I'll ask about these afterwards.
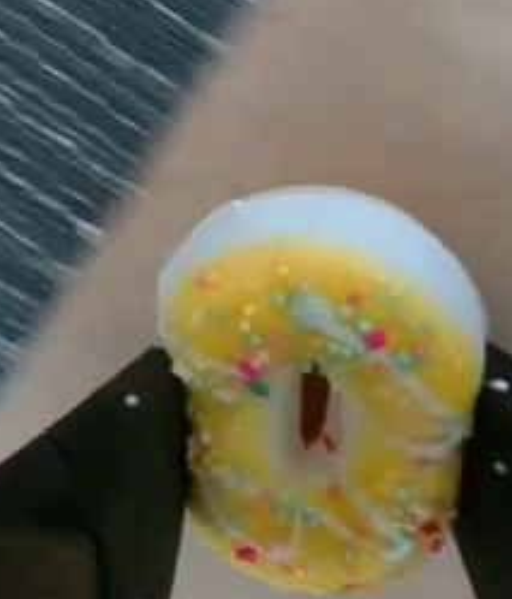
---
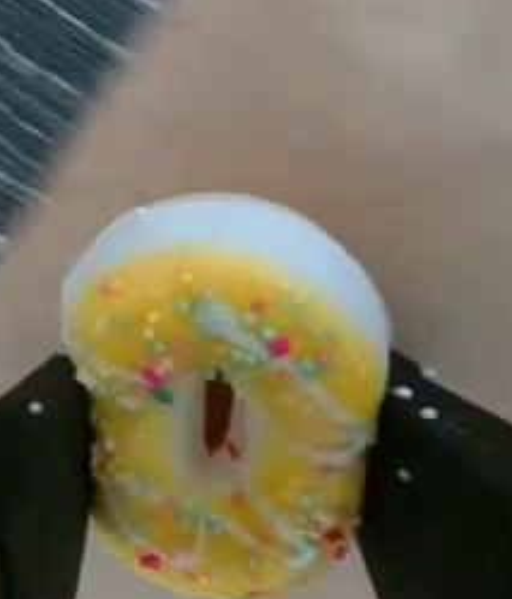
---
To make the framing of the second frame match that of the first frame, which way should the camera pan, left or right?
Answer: Left
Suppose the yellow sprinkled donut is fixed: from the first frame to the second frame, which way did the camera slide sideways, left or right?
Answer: Right
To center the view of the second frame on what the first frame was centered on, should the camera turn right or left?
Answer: Left
